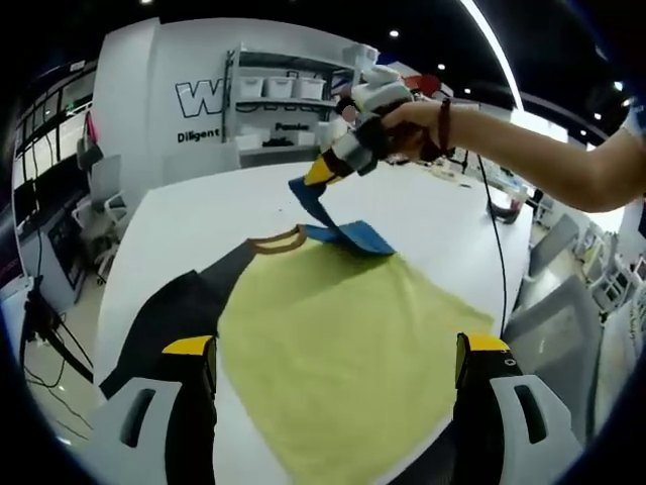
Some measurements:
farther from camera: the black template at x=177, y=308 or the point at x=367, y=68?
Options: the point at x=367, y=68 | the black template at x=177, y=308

the point at x=367, y=68

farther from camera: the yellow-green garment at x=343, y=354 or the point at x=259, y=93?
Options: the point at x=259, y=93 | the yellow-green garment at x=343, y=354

the point at x=259, y=93

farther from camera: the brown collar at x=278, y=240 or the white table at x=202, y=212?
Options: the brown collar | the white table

the white table

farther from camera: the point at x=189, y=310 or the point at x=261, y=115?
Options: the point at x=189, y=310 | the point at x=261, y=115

the point at x=261, y=115

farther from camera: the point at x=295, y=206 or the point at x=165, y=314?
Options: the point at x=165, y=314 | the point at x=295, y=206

the point at x=295, y=206

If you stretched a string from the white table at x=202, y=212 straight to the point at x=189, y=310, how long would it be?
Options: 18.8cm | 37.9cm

37.9cm

